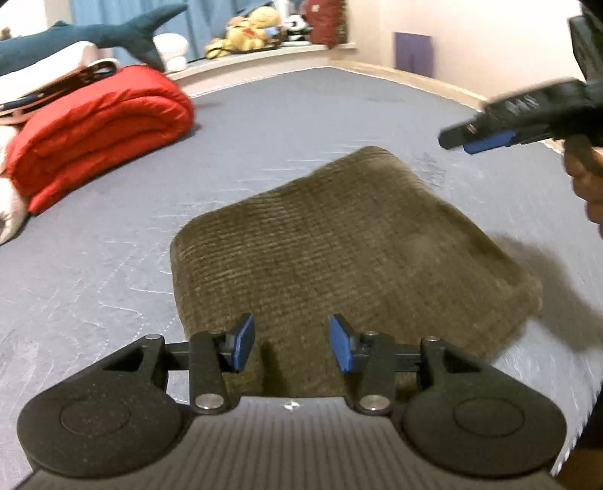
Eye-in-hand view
Q1. What's the z-distance of point <332, 16> from the camera in cm? Digits only.
A1. 109

Q2. please estimate depth for point <243, 152>
(Unit: cm) Digits only.
A2. 57

Q3. What is the distance between point <282, 134> and point <316, 163>, measured point to point in cm? Digits only.
A3. 18

